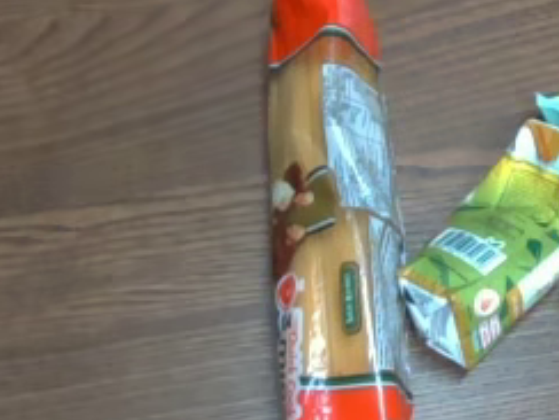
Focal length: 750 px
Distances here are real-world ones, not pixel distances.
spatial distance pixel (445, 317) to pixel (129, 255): 17.5cm
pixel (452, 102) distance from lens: 43.7cm
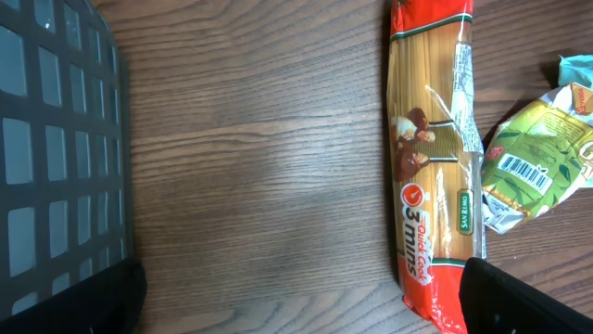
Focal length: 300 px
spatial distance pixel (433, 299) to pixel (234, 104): 22.0cm
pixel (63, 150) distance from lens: 14.9cm
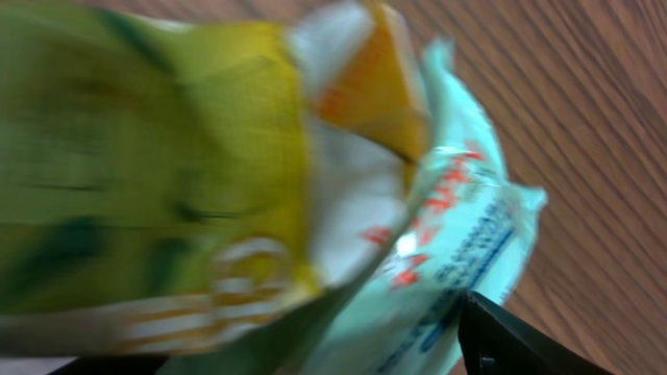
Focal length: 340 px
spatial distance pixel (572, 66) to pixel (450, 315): 12.2cm
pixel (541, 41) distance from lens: 13.6cm
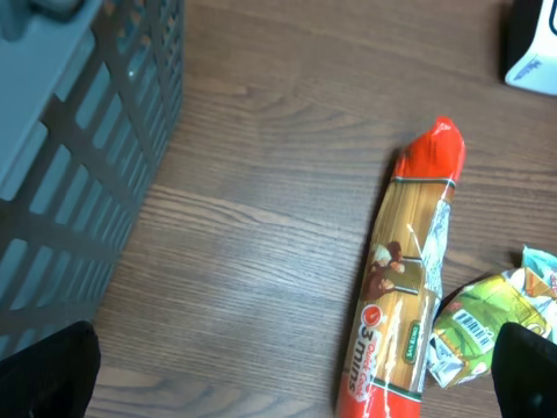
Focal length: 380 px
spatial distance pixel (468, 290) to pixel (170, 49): 32.9cm
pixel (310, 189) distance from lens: 36.9cm
